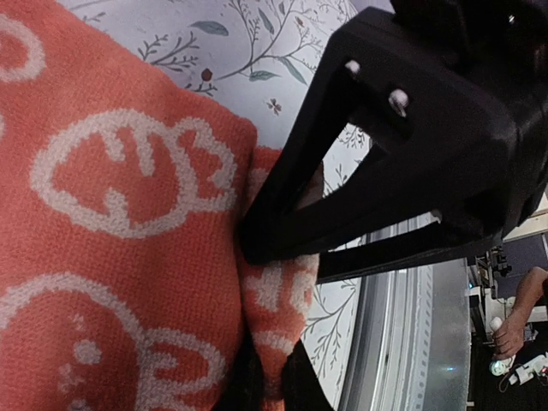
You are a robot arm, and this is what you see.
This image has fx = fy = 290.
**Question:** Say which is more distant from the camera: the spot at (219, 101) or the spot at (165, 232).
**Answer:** The spot at (219, 101)

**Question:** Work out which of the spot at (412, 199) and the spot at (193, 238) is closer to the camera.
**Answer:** The spot at (412, 199)

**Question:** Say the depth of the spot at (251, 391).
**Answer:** Around 2.6 inches

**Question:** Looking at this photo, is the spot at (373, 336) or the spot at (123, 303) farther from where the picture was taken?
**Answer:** The spot at (373, 336)

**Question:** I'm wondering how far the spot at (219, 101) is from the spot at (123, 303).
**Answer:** Around 3.7 inches

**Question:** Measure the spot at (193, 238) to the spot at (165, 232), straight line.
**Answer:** Around 0.3 inches

